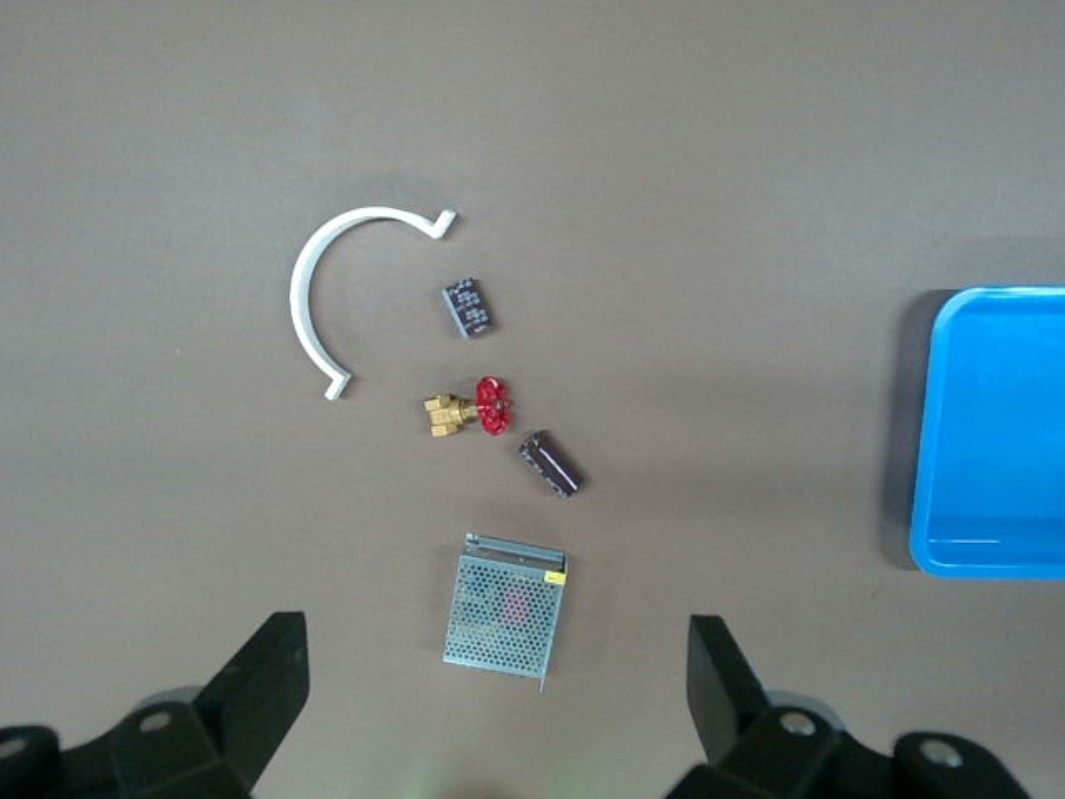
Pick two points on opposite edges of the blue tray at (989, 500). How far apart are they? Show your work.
True size ≈ 26.2 cm
Opposite edges: (987, 288), (987, 576)
Size in pixels = 576 - 288 = 288 px
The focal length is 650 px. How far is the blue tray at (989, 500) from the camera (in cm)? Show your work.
Distance = focal length × true size / size in pixels = 650 × 26.2 / 288 = 59.1 cm
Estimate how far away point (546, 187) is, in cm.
56.7
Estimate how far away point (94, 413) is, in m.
0.612
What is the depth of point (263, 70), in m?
0.556
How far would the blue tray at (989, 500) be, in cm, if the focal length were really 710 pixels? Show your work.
Distance = focal length × true size / size in pixels = 710 × 26.2 / 288 = 64.6 cm
